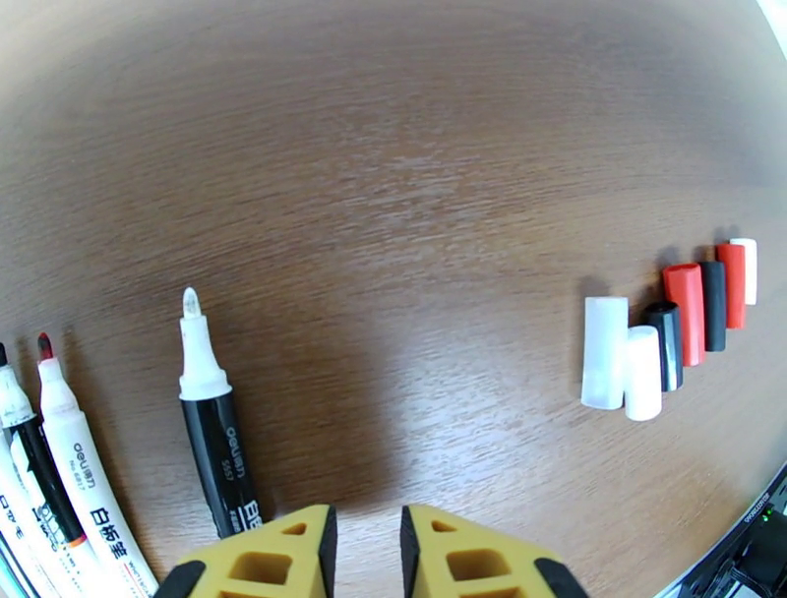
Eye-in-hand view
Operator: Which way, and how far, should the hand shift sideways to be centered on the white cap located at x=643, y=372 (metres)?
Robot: Should be 0.090 m right.
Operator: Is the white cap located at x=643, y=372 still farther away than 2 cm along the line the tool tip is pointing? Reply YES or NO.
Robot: YES.
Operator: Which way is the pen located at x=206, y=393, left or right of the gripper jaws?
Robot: Easy: left.
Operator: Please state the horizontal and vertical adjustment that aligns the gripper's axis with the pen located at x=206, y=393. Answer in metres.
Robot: The gripper should go 0.044 m left and 0.023 m up.
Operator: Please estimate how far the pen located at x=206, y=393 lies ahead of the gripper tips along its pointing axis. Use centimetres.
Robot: Around 1.8 cm forward.
